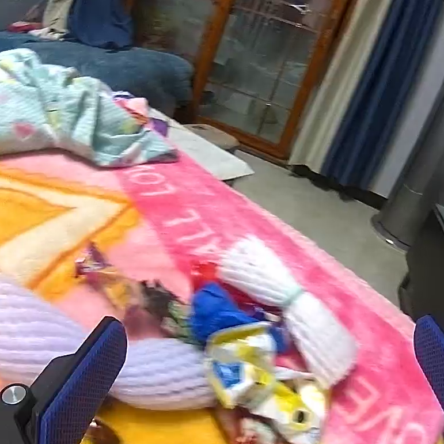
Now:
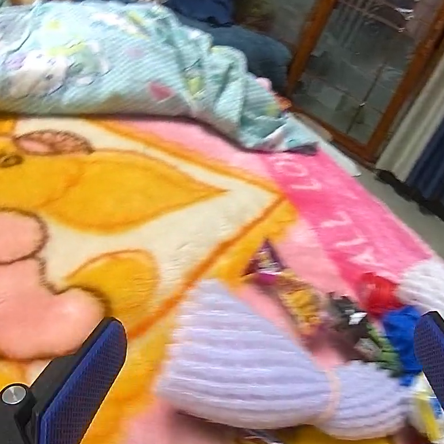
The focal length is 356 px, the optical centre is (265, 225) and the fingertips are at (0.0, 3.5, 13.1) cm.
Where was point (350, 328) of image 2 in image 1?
[157, 310]
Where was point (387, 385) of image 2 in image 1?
[182, 357]
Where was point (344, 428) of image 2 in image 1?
[132, 396]
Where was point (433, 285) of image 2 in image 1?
[247, 261]
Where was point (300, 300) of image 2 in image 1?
[118, 291]
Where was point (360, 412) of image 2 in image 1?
[144, 380]
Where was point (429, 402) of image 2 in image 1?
[213, 370]
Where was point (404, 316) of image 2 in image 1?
[203, 293]
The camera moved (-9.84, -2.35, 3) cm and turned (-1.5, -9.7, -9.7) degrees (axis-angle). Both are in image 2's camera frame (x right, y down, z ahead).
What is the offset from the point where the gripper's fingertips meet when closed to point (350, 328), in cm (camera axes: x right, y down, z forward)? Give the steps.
Same point in image 1: (157, 310)
Lens distortion: too large to triangulate
Estimated depth ≈ 21.7 cm
Right of the camera ≈ 5.5 cm
Down from the camera ≈ 6.6 cm
Offset = (right, down, depth) − fingertips = (5.5, 6.6, 21.7) − (0.0, 3.5, 13.1) = (5.5, 3.1, 8.6) cm
Is that point where the fingertips would close? no
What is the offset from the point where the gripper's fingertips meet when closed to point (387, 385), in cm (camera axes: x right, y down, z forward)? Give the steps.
Same point in image 1: (182, 357)
Lens distortion: too large to triangulate
Estimated depth ≈ 17.6 cm
Right of the camera ≈ 6.8 cm
Down from the camera ≈ 9.0 cm
Offset = (right, down, depth) − fingertips = (6.8, 9.0, 17.6) − (0.0, 3.5, 13.1) = (6.8, 5.5, 4.5) cm
Is that point where the fingertips would close? no
